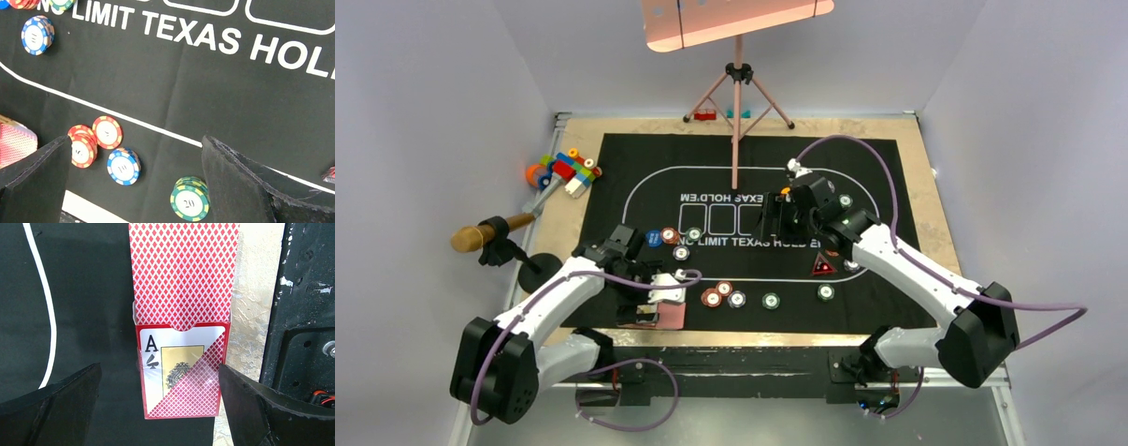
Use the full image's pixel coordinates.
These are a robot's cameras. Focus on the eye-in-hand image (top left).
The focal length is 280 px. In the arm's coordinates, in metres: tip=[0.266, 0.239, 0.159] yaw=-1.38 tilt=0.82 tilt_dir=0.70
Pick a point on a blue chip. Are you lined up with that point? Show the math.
Blue chip: at (123, 166)
Spot straight below the gripper: (204, 118)
Gap right in the image ≈ -0.087 m
Gap up in the image ≈ -0.061 m
Image right, in the arm's axes = (cos(yaw), sin(yaw)) = (cos(-1.38), sin(-1.38)) = (0.190, -0.982)
Image up, in the arm's axes = (-sin(yaw), cos(yaw)) = (0.982, 0.190)
Move = gap right × image right + gap up × image up = -0.087 × (0.190, -0.982) + (-0.061) × (0.982, 0.190) = (-0.076, 0.074) m
New position = tip + move = (0.266, 0.239) + (-0.076, 0.074) = (0.190, 0.313) m
Length of the move = √((-0.076)² + 0.074²) = 0.106 m
Lined up (within 0.02 m)? 0.106 ≥ 0.02, so no
